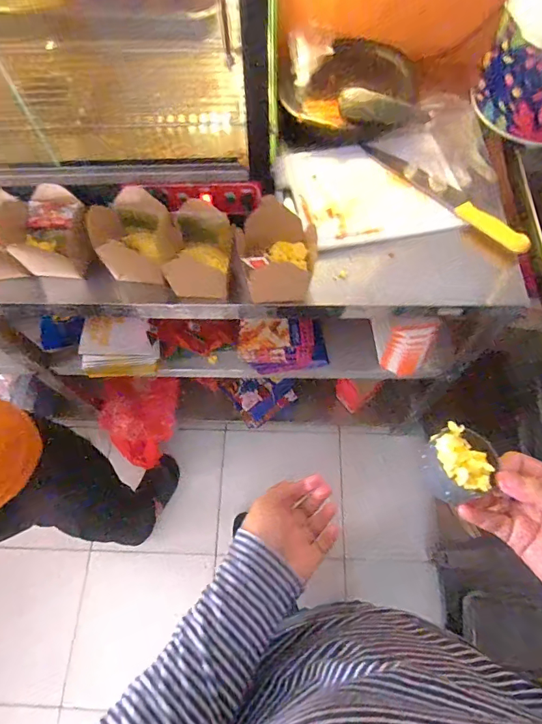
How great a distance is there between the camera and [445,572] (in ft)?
3.819

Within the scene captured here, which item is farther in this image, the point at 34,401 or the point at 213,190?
the point at 34,401

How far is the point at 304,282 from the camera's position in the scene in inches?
26.14

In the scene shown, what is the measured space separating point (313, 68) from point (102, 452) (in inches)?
46.28

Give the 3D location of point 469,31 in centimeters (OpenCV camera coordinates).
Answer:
(44.0, -73.2, 93.3)

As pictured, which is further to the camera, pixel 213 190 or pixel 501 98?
pixel 501 98

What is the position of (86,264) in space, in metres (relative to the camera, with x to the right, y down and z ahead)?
(-0.323, -0.171, 0.738)

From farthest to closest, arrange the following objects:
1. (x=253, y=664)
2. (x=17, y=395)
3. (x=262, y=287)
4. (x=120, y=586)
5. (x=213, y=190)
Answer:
(x=120, y=586)
(x=17, y=395)
(x=213, y=190)
(x=262, y=287)
(x=253, y=664)

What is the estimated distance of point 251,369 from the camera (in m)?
0.993

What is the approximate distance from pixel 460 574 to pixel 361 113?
1159mm

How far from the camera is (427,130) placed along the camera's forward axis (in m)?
0.848

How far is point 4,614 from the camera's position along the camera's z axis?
1.557m

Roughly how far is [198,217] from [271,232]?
0.125 m

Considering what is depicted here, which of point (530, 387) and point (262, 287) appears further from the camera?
point (530, 387)

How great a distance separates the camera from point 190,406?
4.751 feet

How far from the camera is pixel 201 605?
34.2 centimetres

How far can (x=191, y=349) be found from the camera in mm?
986

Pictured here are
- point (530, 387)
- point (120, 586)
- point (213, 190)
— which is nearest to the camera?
point (213, 190)

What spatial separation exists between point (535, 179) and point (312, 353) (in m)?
0.571

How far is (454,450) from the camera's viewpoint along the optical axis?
31.9 cm

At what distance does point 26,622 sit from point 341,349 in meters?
1.592

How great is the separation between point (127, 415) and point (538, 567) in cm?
122.5

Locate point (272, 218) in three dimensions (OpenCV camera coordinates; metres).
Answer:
(0.003, -0.238, 0.701)
